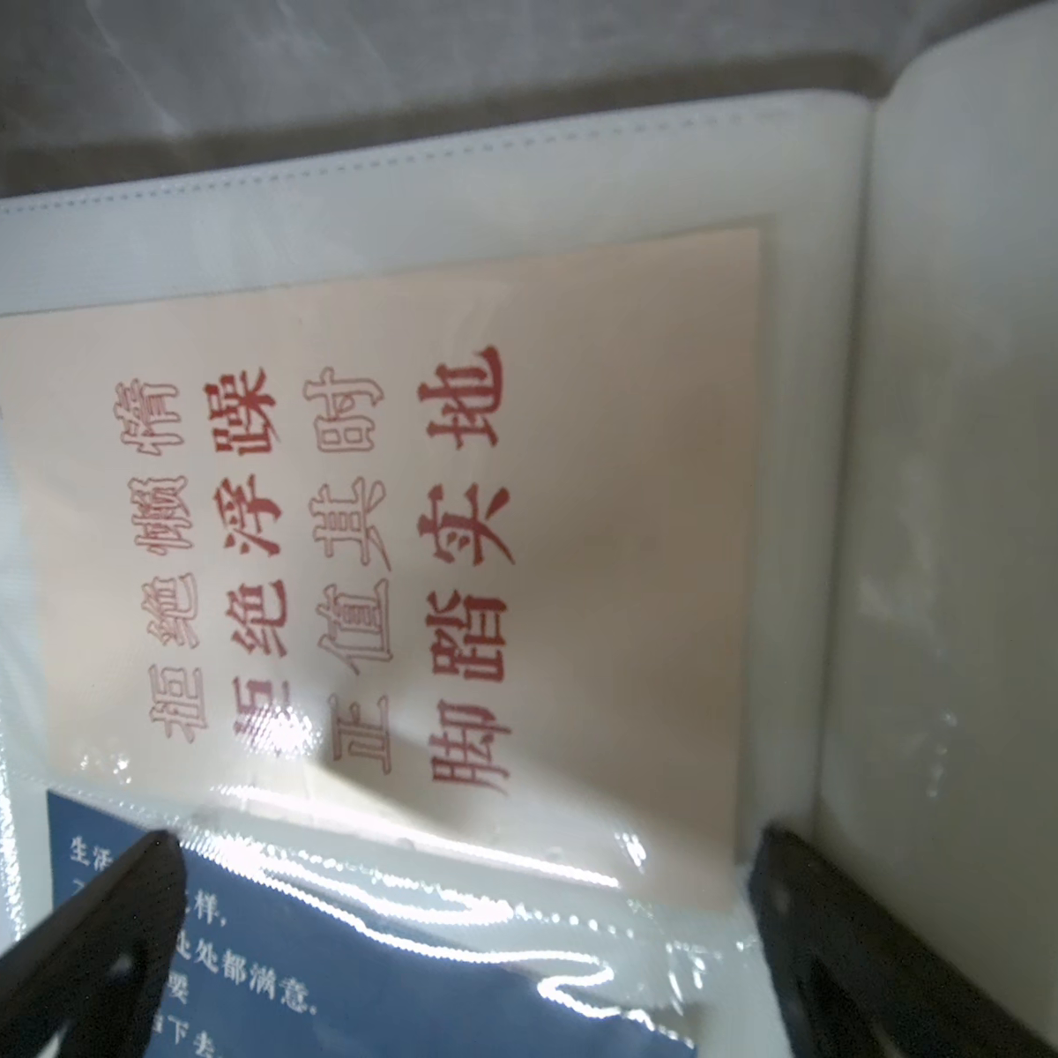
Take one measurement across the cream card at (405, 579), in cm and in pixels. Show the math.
Physical span ≈ 8.7 cm
Opposite edges: (369, 278), (439, 850)
Span in pixels = √((439 − 369)² + (850 − 278)²) = 576 px
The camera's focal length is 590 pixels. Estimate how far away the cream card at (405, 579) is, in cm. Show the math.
Depth = focal length × physical span ÷ span in pixels = 590 × 8.7 ÷ 576 = 8.9 cm
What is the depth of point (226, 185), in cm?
9.4
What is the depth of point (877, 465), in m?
0.08
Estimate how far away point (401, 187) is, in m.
0.09
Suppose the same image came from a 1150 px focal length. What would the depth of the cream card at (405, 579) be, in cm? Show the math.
Depth = focal length × physical span ÷ span in pixels = 1150 × 8.7 ÷ 576 = 17.4 cm
